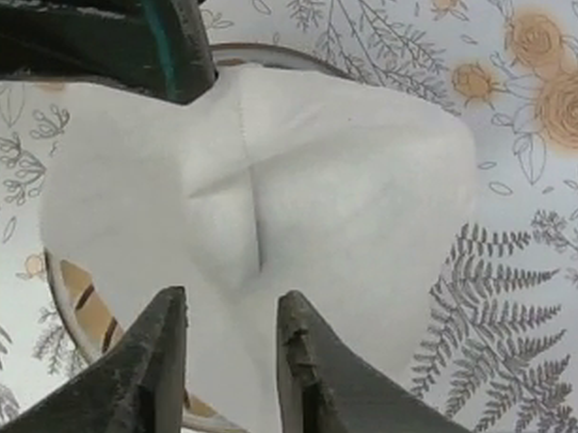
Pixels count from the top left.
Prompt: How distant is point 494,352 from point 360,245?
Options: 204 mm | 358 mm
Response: 204 mm

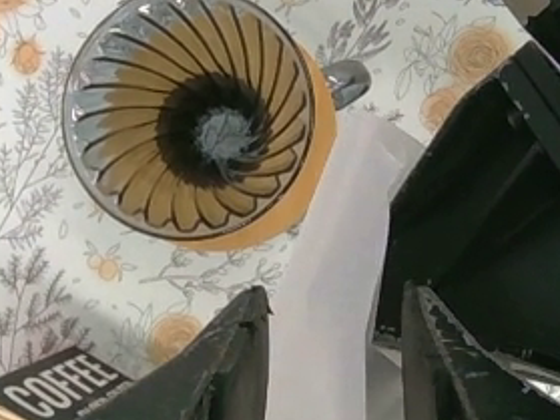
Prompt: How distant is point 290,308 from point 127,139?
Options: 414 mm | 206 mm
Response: 206 mm

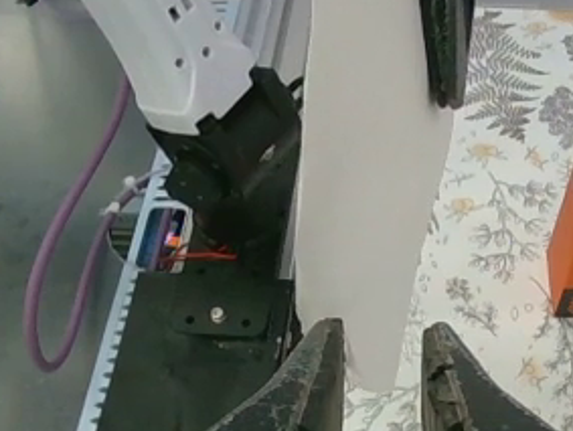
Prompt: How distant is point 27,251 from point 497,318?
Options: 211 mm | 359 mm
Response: 359 mm

